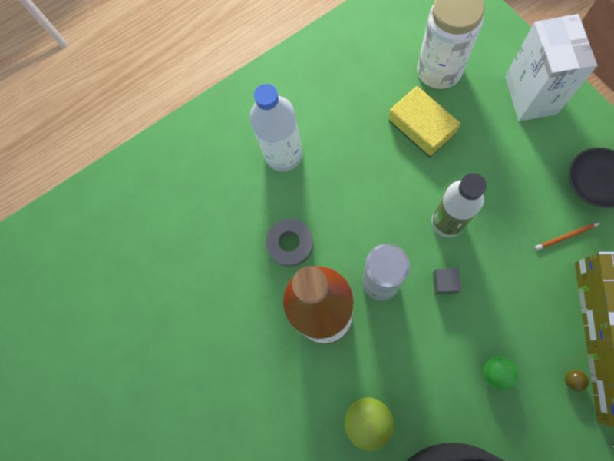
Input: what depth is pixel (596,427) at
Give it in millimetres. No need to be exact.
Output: 621 millimeters.
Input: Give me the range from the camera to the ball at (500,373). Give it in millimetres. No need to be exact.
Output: 609 millimeters.
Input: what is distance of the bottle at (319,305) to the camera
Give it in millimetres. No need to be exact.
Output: 434 millimeters.
